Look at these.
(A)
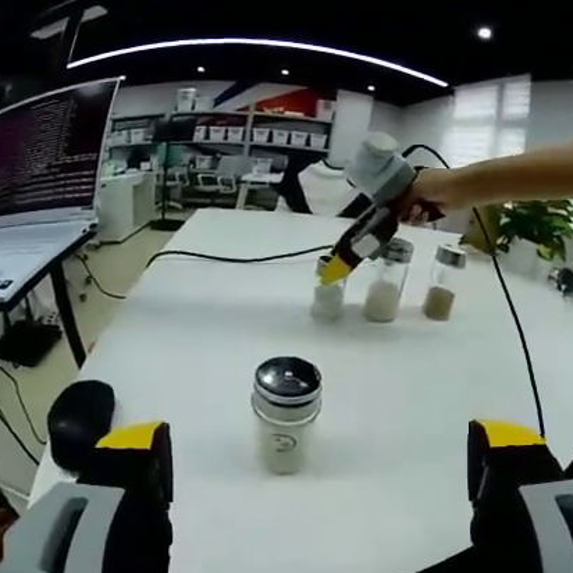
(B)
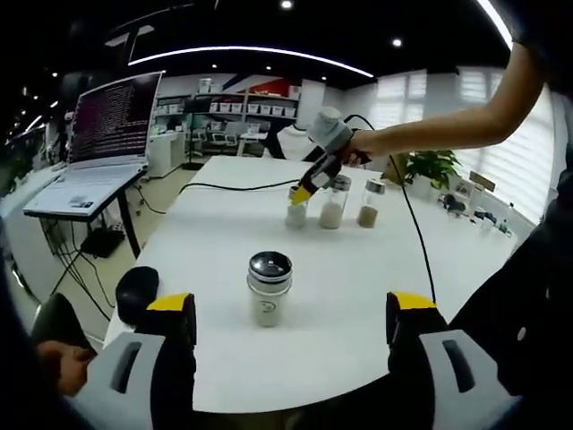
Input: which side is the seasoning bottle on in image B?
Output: Right
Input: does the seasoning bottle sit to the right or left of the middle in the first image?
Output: Right
